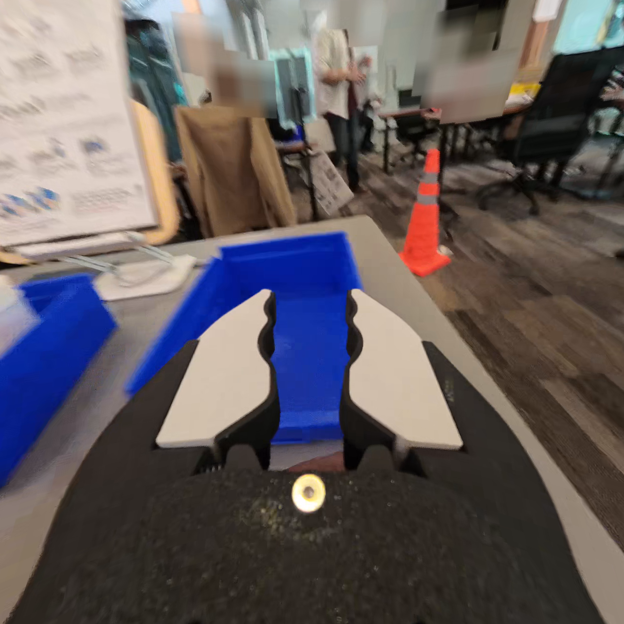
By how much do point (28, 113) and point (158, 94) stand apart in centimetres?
450.6

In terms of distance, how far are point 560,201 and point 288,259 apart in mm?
3188

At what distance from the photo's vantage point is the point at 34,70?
0.433 meters

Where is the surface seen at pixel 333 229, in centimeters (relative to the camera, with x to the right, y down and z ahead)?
(5.8, -21.7, 69.1)

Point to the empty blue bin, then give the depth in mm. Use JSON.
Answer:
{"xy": [304, 354], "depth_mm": 359}

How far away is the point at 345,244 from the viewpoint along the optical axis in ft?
1.261

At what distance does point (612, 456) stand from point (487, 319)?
2.264 ft

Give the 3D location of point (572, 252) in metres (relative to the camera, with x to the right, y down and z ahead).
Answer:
(1.746, -0.397, 1.752)

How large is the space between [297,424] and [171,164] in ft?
8.780

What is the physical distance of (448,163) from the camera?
13.009 ft

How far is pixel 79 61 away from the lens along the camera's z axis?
0.433m

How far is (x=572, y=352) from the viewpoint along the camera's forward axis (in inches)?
45.54

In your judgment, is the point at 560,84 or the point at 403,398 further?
the point at 560,84

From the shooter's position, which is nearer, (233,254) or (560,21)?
(233,254)

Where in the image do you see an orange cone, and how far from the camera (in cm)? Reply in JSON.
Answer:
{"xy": [425, 216], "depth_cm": 164.8}

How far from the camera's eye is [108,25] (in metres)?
0.435

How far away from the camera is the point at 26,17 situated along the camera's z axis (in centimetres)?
43.9

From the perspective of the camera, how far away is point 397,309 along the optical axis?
40.9cm

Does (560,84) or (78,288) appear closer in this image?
(78,288)
